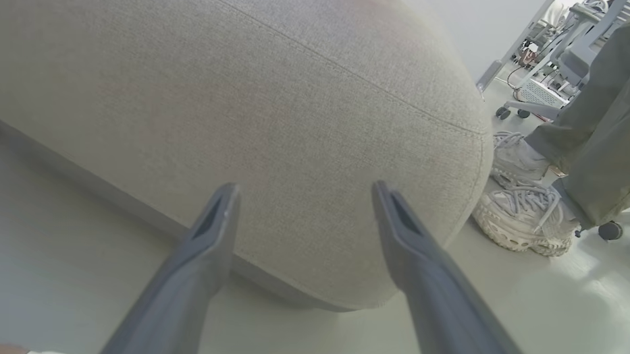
Of point column 143, row 156 and point column 290, row 52, the more remote from the camera is point column 143, row 156.
The distance between the lens and point column 227, row 295 is 0.449 meters.
In the comparison between point column 201, row 81 and point column 591, row 38, the closer to the camera is point column 201, row 81.
